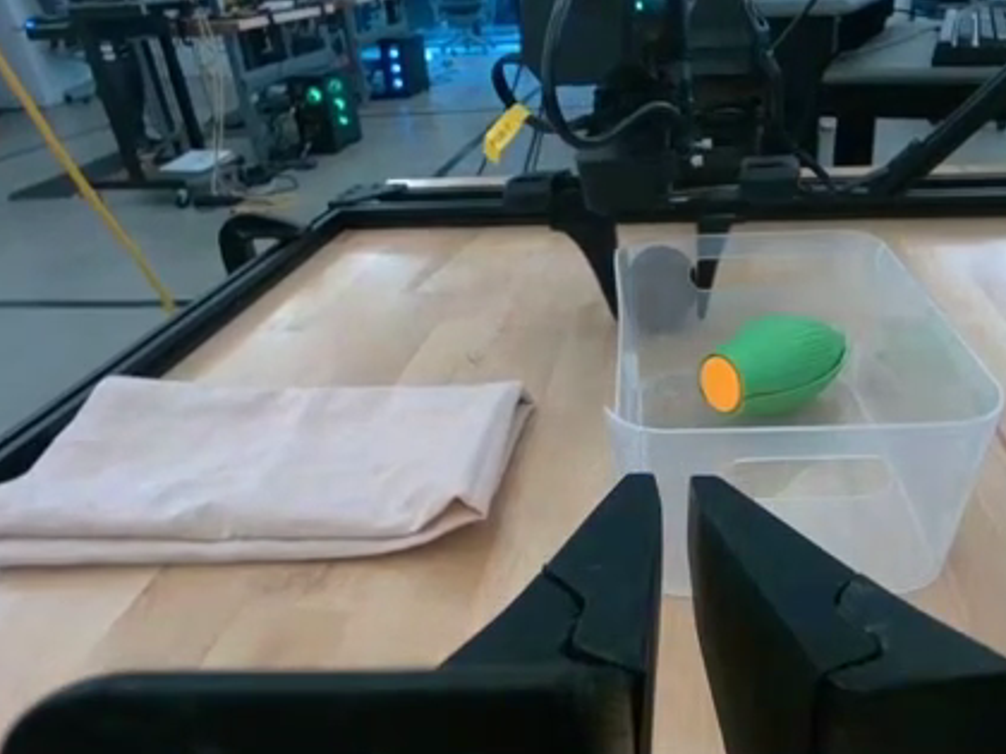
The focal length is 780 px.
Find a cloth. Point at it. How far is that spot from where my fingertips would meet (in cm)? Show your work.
Where the fingertips would meet: pixel (679, 516), depth ≈ 11.0 cm
Cloth: pixel (195, 472), depth ≈ 36.2 cm
Ahead = object depth - fingertip depth = 36.2 - 11.0 = 25.2 cm
Right of the fingertips ≈ -20.3 cm
Down from the fingertips ≈ 2.4 cm
Straight-line distance = √(ahead² + right² + down²) = √(25.2² + (-20.3)² + 2.4²) = 32.4 cm
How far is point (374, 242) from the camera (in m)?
0.692
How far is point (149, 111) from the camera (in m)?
3.716
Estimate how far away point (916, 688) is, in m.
0.046
